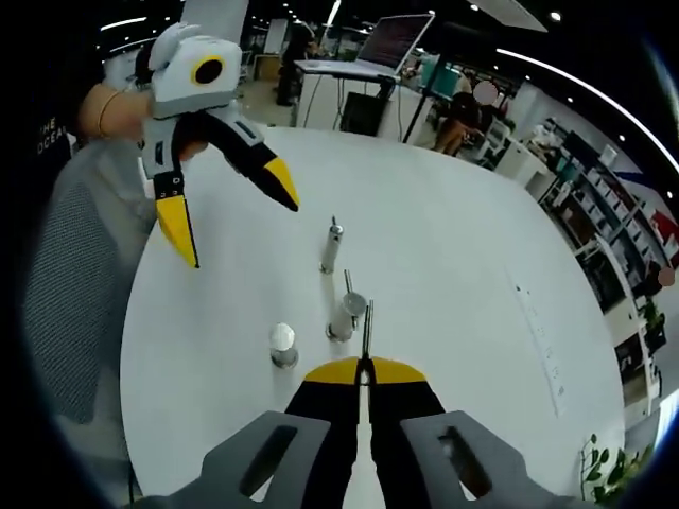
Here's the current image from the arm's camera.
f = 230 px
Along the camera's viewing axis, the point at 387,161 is 46.3cm out.
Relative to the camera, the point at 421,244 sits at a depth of 32.3cm.
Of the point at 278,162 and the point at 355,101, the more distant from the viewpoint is the point at 355,101.
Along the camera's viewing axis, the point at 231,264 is 22.6cm out.
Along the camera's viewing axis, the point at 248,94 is 273.6cm out.
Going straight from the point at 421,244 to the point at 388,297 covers 11.3cm.
